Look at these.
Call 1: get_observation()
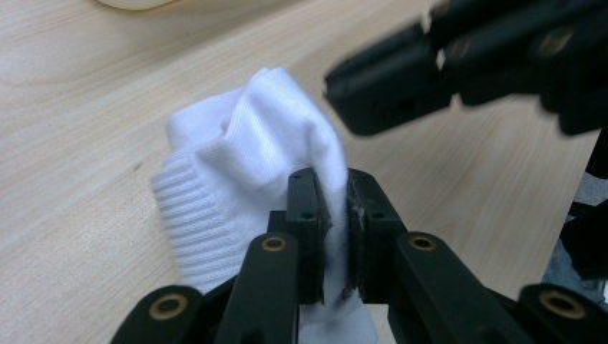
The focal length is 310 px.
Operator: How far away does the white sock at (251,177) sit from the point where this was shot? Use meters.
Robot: 0.091 m.
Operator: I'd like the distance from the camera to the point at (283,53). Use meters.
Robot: 0.183 m.
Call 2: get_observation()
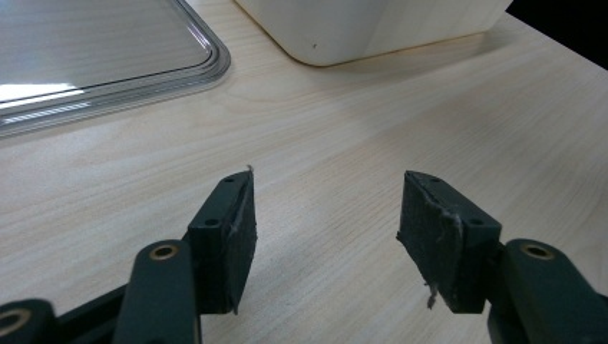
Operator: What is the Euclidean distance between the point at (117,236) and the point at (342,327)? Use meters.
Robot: 0.094 m.
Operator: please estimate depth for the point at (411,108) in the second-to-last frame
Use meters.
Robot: 0.110 m.
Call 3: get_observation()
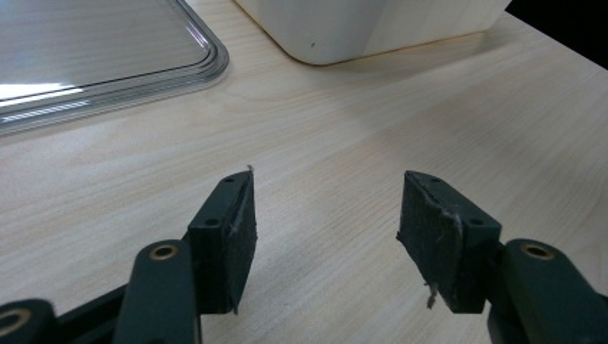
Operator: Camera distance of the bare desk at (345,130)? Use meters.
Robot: 0.192 m.
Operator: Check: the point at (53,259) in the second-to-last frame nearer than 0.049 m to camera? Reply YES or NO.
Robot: NO.
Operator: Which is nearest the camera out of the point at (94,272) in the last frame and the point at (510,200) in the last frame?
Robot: The point at (94,272) in the last frame.
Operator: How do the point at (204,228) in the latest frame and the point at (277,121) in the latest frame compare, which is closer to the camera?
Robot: The point at (204,228) in the latest frame.
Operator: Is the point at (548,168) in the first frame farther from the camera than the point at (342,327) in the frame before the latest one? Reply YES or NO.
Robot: YES.
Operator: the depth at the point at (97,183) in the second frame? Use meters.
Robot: 0.132 m.
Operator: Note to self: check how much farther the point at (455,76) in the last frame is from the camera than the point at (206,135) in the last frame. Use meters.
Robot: 0.109 m.
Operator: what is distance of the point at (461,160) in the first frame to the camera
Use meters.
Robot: 0.197 m.
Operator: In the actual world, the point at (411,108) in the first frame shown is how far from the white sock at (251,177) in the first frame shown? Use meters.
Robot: 0.061 m.
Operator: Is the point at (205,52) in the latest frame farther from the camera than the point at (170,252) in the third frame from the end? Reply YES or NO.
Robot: YES.
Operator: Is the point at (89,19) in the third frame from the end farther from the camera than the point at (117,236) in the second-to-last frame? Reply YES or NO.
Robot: YES.
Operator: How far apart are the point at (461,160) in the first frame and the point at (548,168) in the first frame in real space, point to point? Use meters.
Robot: 0.080 m.
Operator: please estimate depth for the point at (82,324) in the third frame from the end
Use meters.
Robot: 0.109 m.
